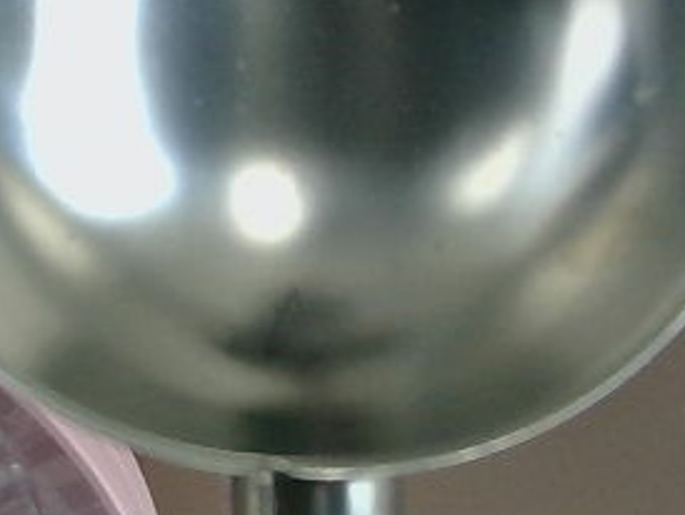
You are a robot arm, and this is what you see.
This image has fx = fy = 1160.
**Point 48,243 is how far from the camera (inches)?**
5.2 in

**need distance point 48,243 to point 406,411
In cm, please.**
4.5 cm

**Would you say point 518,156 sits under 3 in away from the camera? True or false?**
false

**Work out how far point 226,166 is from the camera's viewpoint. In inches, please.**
5.5 in

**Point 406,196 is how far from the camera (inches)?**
5.6 in

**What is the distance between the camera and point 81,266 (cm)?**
13.4 cm

